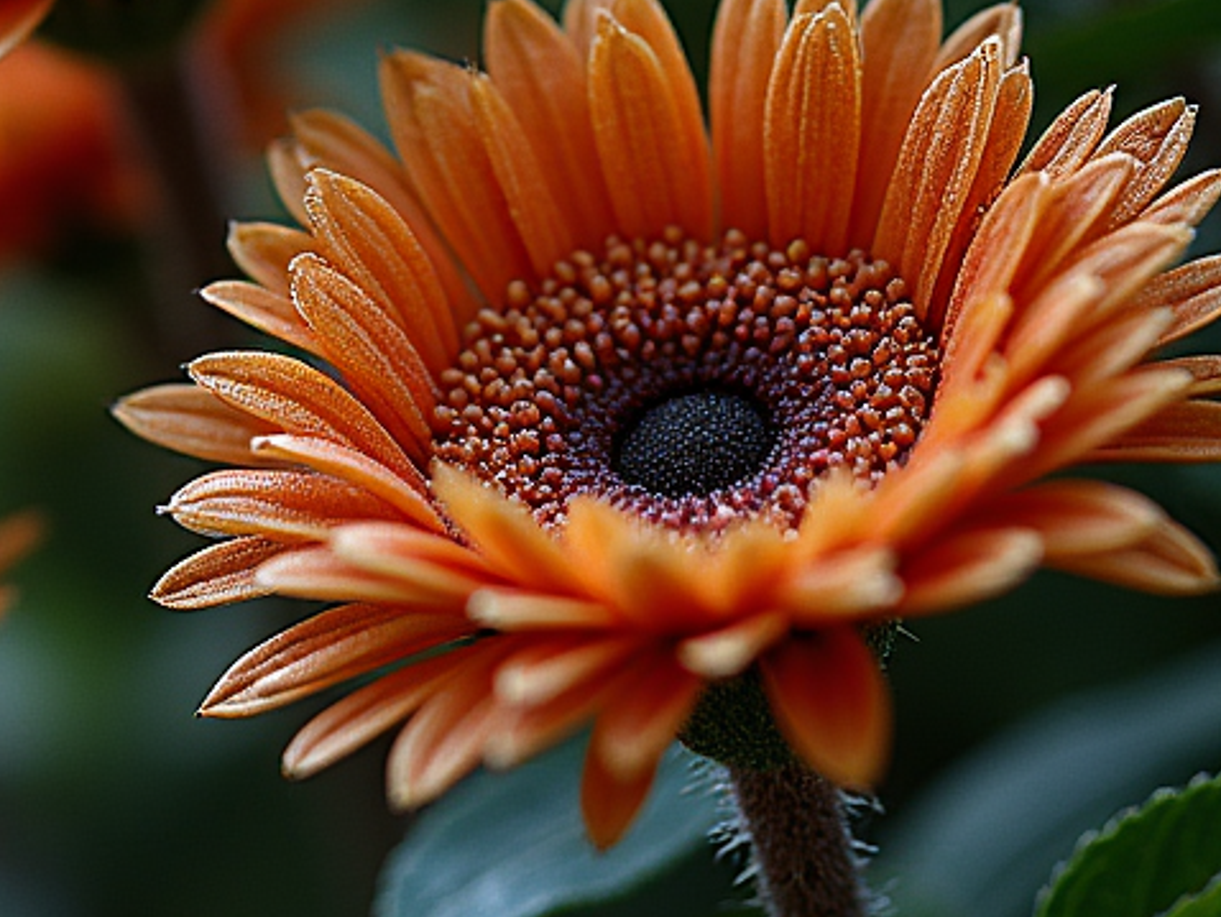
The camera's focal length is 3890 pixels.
The camera sees the green leaf @ column 1069, row 788 at a depth of 31.3 cm.
At full length, the dark flower center @ column 688, row 379 measures close to 3.2 cm.
